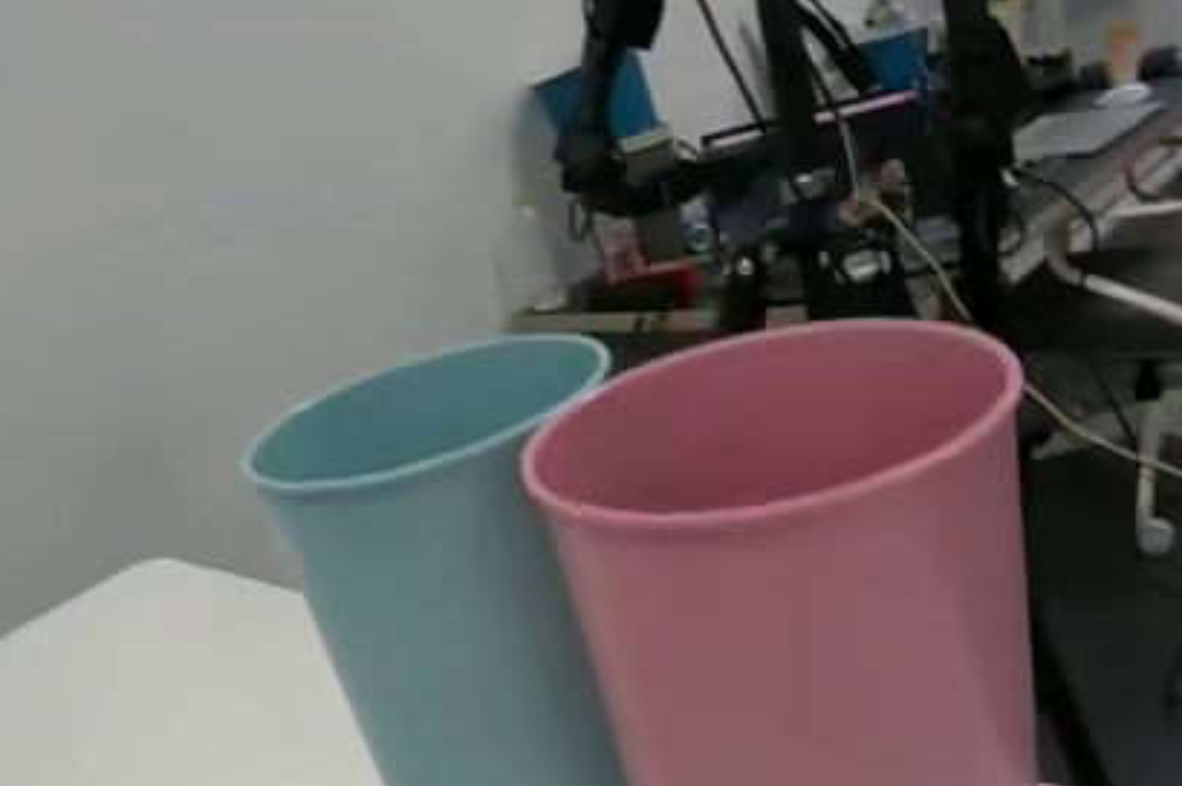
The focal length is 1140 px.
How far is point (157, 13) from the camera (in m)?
1.53
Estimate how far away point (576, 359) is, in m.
0.52
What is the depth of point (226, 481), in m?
1.71
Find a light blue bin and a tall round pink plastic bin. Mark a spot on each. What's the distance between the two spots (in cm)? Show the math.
Light blue bin: at (449, 625), depth ≈ 44.8 cm
Tall round pink plastic bin: at (807, 619), depth ≈ 32.5 cm
Difference in the image plane ≈ 11.0 cm
Depth difference = 44.8 - 32.5 = 12.3 cm
Distance = sqrt(difference in the image plane^2 + depth difference^2) = sqrt(11.0^2 + 12.3^2) = 16.5 cm
